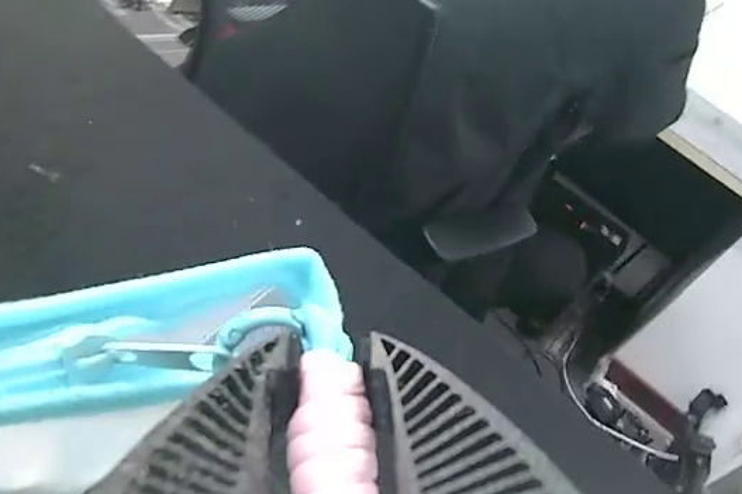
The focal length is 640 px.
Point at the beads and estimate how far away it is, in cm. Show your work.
Pixel: (330, 452)
Opposite edges: (287, 456), (374, 454)
Span in pixels = sqrt((374 - 287)^2 + (456 - 454)^2) = 87 px
Physical span: about 1.5 cm
Depth = focal length * physical span / span in pixels = 640 * 1.5 / 87 = 11.0 cm
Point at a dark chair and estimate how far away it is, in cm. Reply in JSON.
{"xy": [316, 51], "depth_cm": 67.1}
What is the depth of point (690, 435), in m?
1.325
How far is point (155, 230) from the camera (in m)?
0.438
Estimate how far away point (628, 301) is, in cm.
155.3
